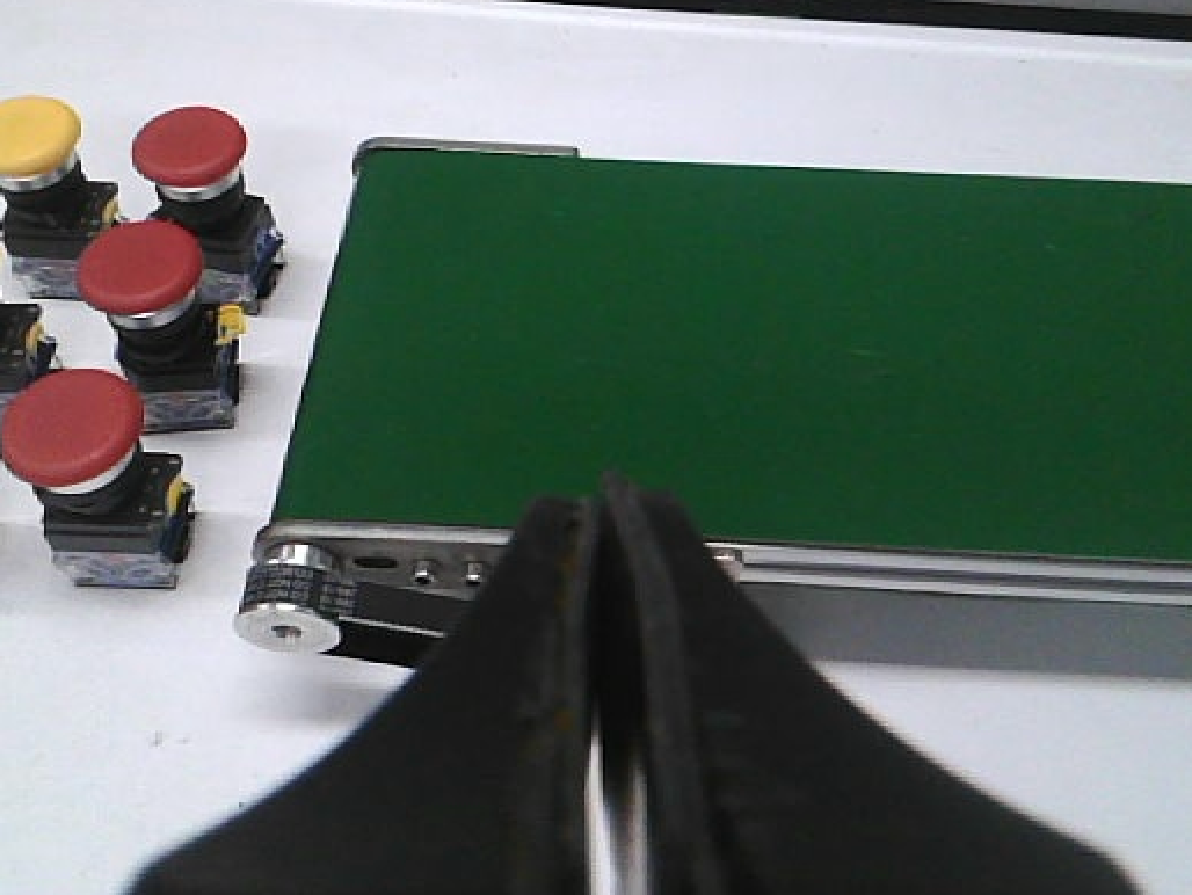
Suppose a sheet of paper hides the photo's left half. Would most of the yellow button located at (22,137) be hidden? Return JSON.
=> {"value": "yes"}
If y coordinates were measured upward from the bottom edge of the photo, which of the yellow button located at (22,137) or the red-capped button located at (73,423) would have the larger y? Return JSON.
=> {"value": "the yellow button"}
